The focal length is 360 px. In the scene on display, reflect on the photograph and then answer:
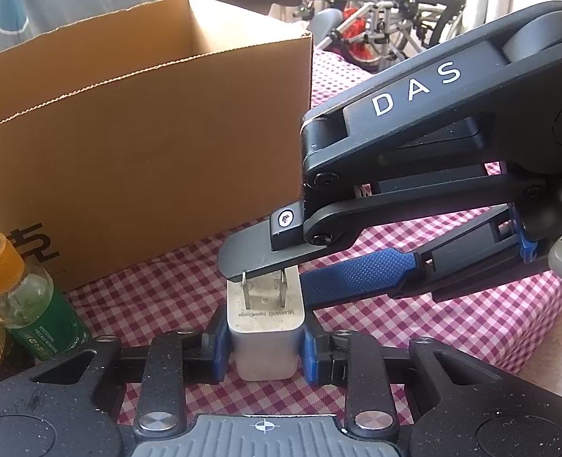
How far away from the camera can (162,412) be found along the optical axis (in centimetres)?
6.4

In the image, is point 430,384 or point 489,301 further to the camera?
point 489,301

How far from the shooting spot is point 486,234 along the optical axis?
12.5 cm

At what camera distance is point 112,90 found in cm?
12.7

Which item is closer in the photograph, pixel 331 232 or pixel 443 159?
pixel 443 159

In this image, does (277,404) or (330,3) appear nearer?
(277,404)

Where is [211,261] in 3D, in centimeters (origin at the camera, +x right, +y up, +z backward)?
(-3.9, -1.8, -20.0)

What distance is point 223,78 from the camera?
5.90 inches

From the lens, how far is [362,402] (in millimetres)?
69

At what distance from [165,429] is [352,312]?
131 mm

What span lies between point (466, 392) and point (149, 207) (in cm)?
16.0

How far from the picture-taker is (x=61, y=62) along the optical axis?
0.260m

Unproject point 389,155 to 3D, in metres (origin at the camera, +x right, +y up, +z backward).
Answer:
(0.025, 0.017, -0.080)

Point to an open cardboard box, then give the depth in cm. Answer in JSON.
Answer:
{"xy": [95, 143], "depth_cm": 13.8}

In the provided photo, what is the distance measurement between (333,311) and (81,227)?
13.2cm

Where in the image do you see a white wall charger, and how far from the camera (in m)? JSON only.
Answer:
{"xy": [265, 328], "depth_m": 0.117}

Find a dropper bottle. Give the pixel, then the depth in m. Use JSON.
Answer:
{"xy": [22, 299], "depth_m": 0.113}

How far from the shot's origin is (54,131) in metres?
0.124

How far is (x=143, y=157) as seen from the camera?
15.6 centimetres

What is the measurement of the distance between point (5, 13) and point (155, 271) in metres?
1.458
